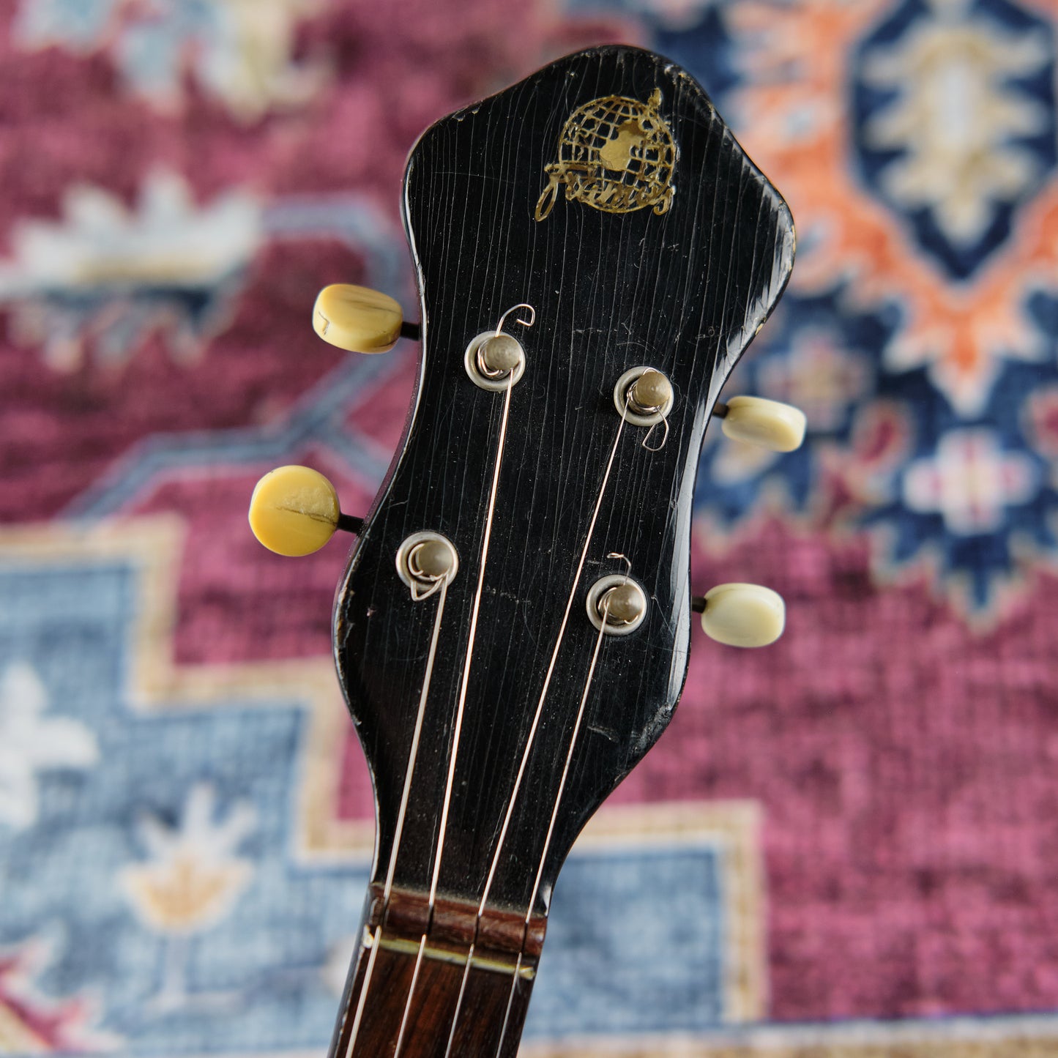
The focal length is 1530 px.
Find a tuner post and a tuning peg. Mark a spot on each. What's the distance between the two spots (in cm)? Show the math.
Tuner post: at (617, 604), depth ≈ 27.1 cm
Tuning peg: at (296, 511), depth ≈ 26.8 cm
Difference in the image plane ≈ 5.8 cm
Depth difference = 27.1 - 26.8 = 0.3 cm
Straight-line distance = √(difference in the image plane² + depth difference²) = √(5.8² + 0.3²) = 5.8 cm
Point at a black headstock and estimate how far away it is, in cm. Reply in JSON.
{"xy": [551, 454], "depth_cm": 27.7}
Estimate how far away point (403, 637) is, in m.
0.268
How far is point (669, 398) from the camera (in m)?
0.276
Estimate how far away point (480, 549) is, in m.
0.273
